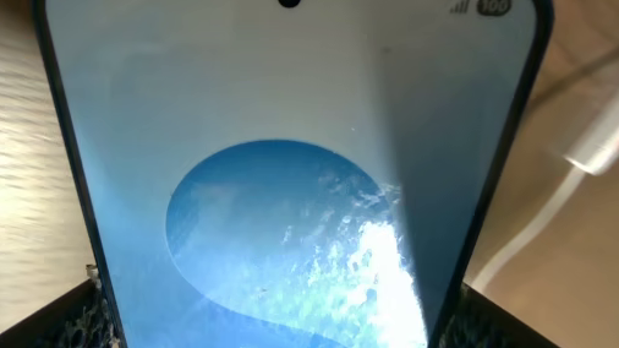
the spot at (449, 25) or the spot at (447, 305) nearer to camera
The spot at (449, 25).
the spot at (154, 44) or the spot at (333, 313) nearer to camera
The spot at (154, 44).
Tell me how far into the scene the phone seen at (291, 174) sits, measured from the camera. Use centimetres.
7.1cm.
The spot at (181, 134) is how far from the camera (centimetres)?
6.6cm.
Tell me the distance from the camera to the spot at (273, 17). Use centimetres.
5.8cm.
